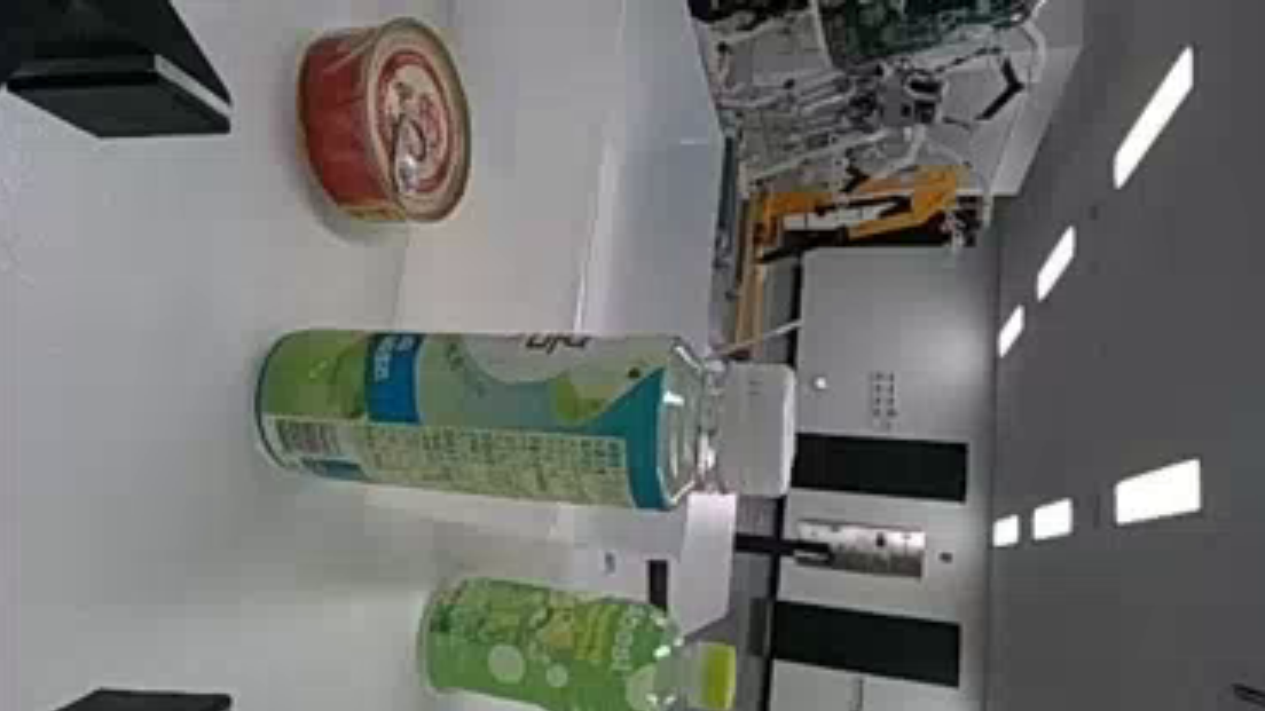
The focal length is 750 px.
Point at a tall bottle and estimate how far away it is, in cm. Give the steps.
Position in the image: (476, 420)
Edge pixels: (258, 411), (790, 428)
Apparent size = √((790 - 258)² + (428 - 411)²) = 532 px
Real size ≈ 18.7 cm
Depth = focal length · real size / apparent size = 750 · 18.7 / 532 = 26.4 cm
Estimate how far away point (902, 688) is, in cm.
939.8
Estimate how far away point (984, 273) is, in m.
8.942
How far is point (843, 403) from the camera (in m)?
9.531
